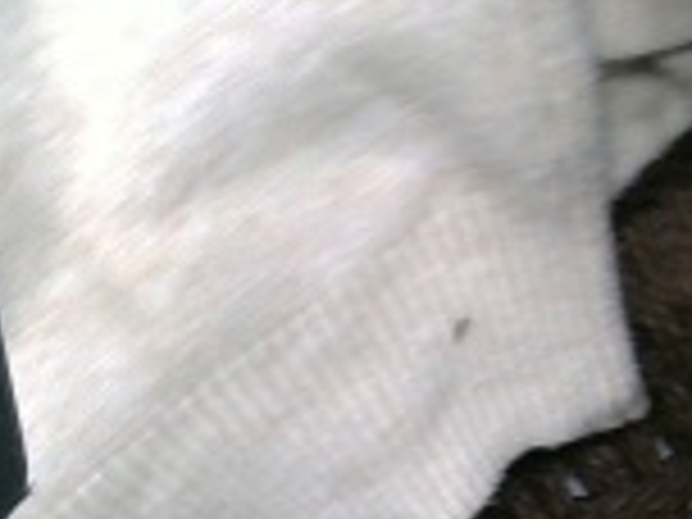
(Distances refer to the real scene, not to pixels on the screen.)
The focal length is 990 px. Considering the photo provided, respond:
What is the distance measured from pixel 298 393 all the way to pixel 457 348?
0.04m

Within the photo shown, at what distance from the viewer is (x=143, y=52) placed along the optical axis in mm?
196

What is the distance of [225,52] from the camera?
0.19m

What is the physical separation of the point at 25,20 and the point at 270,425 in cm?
9.2

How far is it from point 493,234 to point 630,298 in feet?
0.14

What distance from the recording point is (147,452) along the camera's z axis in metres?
0.21

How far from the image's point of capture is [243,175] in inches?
7.78

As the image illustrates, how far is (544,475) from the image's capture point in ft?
0.76

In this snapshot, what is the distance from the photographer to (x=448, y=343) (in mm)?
206

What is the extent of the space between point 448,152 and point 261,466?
78 mm

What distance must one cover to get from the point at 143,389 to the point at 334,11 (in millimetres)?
85

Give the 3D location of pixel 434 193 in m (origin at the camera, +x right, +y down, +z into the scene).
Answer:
(0.018, -0.013, 0.197)

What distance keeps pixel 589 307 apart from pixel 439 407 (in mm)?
38

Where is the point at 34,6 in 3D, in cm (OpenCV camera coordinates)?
(-5.8, -4.7, 19.9)

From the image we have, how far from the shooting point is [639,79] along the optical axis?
0.20 meters

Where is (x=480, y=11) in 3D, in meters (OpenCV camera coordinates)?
(0.025, -0.045, 0.184)

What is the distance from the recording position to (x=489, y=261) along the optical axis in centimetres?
20.1

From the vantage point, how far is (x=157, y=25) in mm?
194
